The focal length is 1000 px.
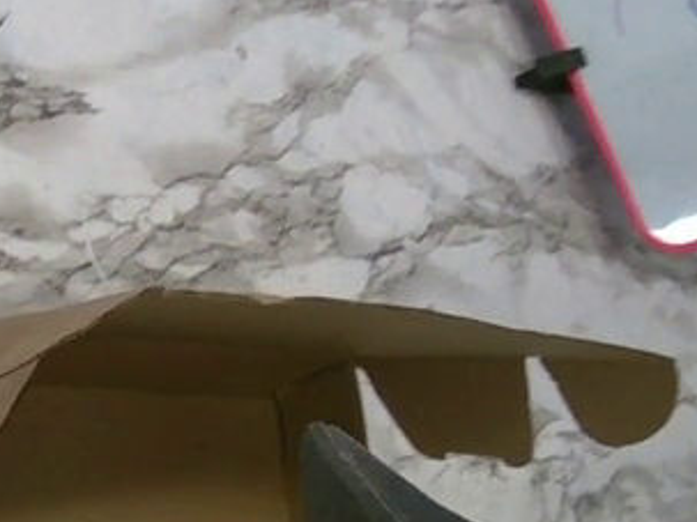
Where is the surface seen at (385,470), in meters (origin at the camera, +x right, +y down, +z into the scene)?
(0.004, 0.026, 0.125)

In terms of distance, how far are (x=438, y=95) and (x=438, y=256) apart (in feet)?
0.36

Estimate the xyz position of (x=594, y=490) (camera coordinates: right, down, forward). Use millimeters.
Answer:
(131, 127, 579)

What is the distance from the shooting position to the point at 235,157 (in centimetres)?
49.0

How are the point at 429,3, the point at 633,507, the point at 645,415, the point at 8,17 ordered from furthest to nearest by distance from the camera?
the point at 429,3
the point at 633,507
the point at 8,17
the point at 645,415

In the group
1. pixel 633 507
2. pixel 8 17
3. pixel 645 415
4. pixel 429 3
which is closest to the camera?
pixel 645 415

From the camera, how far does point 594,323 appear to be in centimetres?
63.8

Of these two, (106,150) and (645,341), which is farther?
(645,341)

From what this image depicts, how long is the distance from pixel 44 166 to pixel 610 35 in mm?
399

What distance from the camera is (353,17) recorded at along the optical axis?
0.59m

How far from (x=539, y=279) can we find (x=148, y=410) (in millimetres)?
291

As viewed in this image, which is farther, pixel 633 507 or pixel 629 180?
pixel 629 180

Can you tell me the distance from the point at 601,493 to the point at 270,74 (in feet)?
0.96

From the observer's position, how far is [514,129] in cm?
65.6

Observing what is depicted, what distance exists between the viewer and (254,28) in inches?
20.97

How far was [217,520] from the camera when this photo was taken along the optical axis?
40.6cm

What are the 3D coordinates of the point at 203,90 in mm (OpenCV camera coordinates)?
(-72, -84, 492)

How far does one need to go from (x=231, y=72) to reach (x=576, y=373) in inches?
9.81

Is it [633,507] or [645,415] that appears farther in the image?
[633,507]

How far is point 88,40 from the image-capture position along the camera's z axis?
0.46 metres

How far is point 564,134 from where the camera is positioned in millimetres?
693

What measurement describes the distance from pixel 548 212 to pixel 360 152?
152mm

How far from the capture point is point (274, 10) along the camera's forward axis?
54.9cm
